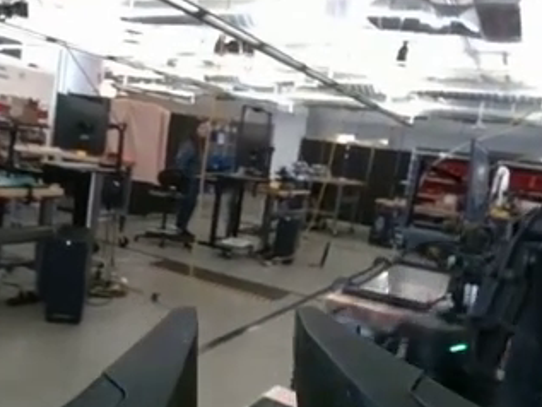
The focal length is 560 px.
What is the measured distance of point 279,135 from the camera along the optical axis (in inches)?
238.98

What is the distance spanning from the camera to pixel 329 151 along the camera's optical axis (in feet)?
19.682

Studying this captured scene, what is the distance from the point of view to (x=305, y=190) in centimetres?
599.0

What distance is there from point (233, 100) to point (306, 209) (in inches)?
55.61

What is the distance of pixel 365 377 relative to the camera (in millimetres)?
76

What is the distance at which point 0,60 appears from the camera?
5.116m

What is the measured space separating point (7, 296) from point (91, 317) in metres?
0.705

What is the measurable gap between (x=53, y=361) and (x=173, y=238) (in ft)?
10.976

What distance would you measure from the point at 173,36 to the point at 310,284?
289.2cm

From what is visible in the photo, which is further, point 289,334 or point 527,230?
point 289,334

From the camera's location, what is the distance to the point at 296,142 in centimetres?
607.4

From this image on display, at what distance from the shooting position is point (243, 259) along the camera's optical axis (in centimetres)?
629.8

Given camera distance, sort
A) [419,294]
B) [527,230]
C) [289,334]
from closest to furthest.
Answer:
[527,230] → [419,294] → [289,334]

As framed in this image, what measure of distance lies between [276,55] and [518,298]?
5326 millimetres

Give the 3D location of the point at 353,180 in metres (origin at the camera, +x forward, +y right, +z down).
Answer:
(5.924, 0.825, -0.231)

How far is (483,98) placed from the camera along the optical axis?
5635mm

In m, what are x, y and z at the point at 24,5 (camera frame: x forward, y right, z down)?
(5.196, -2.382, -1.914)

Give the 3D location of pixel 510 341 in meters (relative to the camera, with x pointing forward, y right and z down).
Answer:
(0.719, 0.295, 0.172)

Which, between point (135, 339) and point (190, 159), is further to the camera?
point (190, 159)

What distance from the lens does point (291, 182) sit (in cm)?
602.2

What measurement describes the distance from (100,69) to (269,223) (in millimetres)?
2416

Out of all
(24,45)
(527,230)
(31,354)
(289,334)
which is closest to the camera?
(527,230)

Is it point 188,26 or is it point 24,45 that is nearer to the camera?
point 24,45
